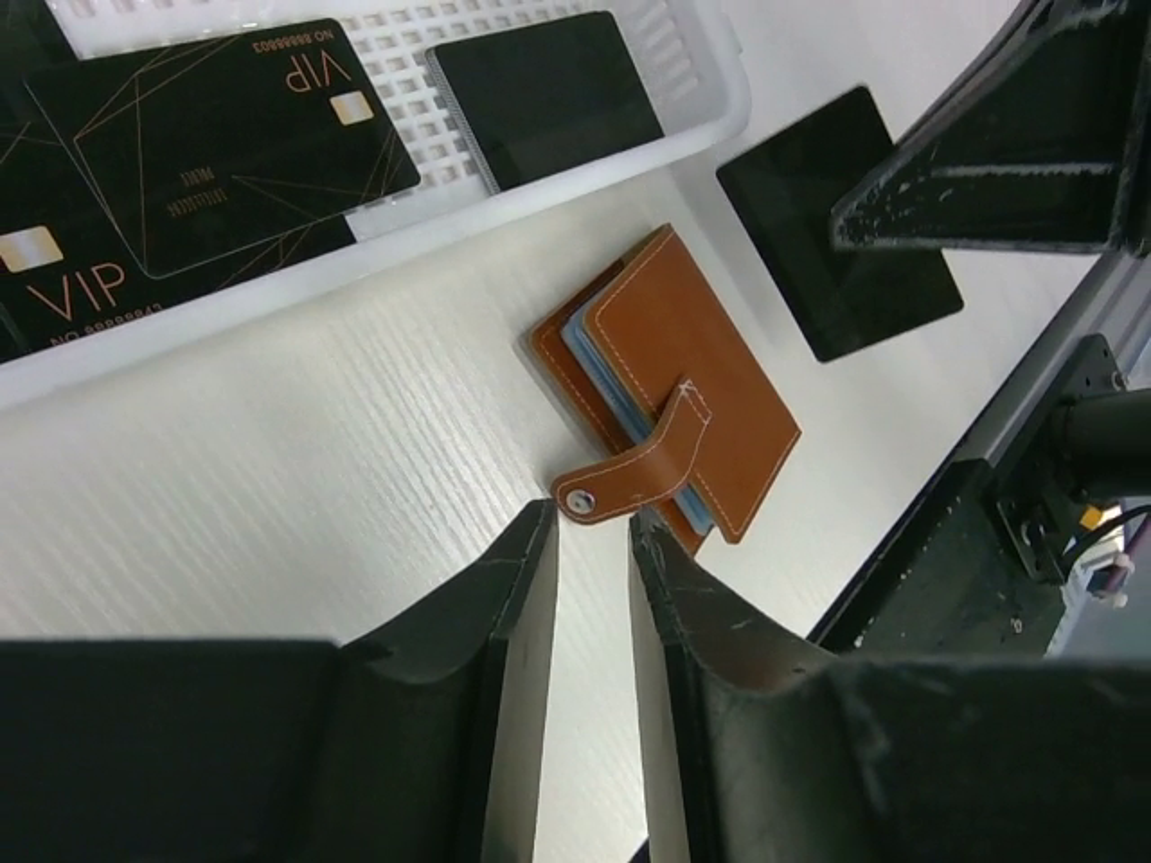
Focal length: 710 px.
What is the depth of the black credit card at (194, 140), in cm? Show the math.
True span ~ 8.3 cm
Edge pixels: (88, 179), (368, 79)
Span in the image = sqrt((368 - 88)**2 + (179 - 79)**2) = 297 px
Distance = focal length * true span / span in the image = 710 * 8.3 / 297 = 19.8 cm
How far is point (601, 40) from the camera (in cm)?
26.5
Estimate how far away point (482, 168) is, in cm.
23.3
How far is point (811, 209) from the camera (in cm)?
23.6
